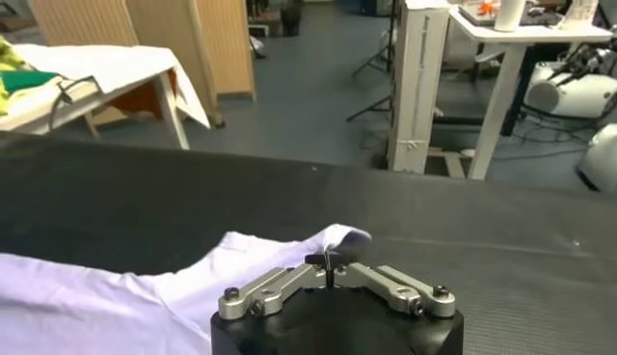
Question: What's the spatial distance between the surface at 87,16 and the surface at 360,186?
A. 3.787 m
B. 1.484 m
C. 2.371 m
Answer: C.

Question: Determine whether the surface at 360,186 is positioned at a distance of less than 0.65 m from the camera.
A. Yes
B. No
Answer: A.

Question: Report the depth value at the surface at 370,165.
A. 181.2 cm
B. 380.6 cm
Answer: A.

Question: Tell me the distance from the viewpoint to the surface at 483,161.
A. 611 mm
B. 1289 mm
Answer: B.

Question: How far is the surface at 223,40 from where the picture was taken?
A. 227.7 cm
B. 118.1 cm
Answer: A.

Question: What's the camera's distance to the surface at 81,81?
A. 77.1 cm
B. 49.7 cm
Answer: A.

